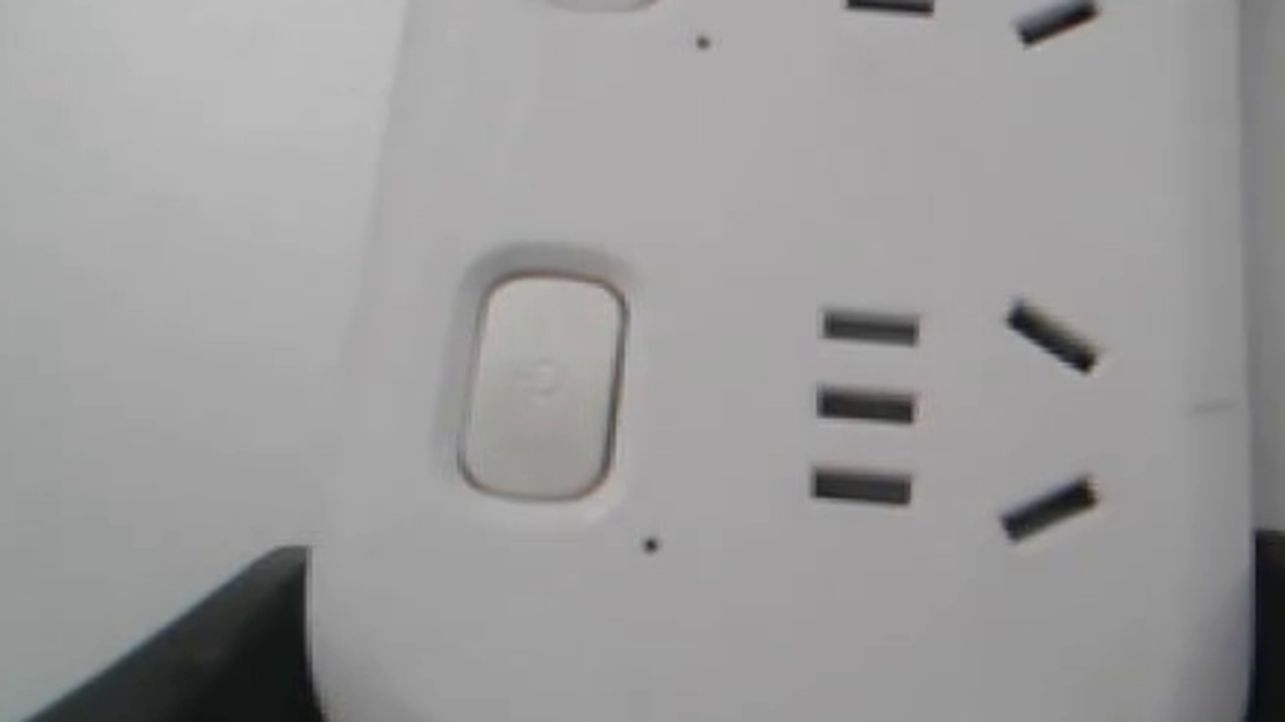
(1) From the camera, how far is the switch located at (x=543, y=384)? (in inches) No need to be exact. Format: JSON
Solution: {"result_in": 4}
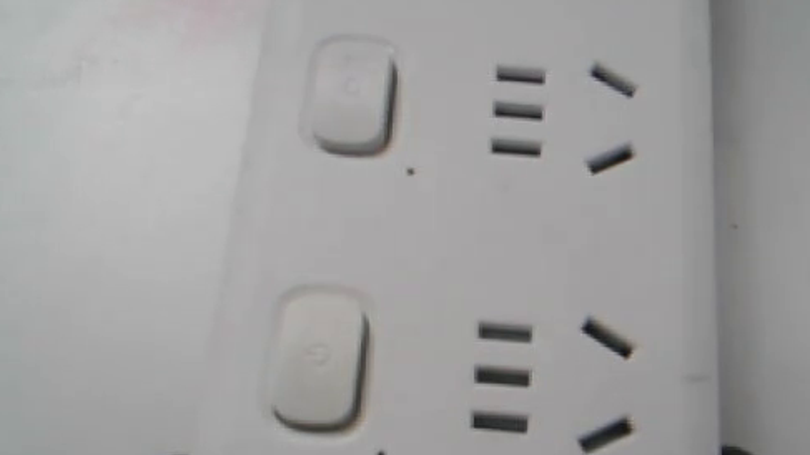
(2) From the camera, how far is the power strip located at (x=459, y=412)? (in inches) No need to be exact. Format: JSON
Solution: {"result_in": 4}
